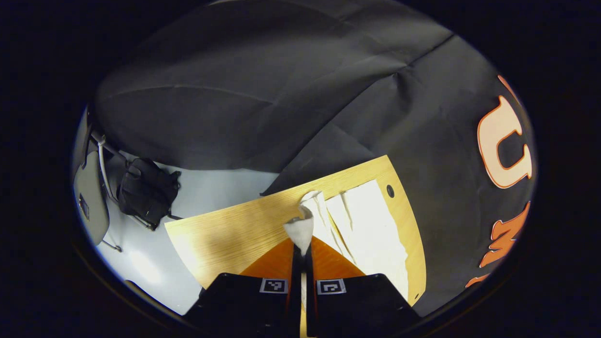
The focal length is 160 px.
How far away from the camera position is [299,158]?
67.6 cm

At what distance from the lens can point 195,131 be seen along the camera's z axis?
1.477ft

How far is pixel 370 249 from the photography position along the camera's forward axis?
0.28 meters

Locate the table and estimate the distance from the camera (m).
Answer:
(225, 232), 0.187 m

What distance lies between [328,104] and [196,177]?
0.85m

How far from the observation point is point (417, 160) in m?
0.47

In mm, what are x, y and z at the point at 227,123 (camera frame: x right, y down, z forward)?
(-246, -176, 458)

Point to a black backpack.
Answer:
(146, 190)

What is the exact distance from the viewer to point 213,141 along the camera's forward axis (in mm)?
537

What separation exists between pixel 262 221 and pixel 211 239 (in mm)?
86

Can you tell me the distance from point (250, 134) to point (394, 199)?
57.6 cm

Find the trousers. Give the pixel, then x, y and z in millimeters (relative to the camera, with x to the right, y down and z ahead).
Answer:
[371,232], at (165, 167, 304)

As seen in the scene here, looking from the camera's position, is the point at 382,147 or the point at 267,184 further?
the point at 267,184

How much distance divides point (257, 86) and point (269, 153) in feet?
1.35

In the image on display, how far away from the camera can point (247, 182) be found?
93.2 cm

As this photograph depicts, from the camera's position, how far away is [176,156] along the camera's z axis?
57.6 cm

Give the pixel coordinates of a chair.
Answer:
(91, 198)

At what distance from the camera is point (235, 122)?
18.18 inches

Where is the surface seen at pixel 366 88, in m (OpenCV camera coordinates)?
(0.211, -0.295, 0.403)

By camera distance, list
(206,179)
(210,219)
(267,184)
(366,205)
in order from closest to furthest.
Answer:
(210,219) < (366,205) < (206,179) < (267,184)

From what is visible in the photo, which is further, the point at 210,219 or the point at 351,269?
the point at 210,219
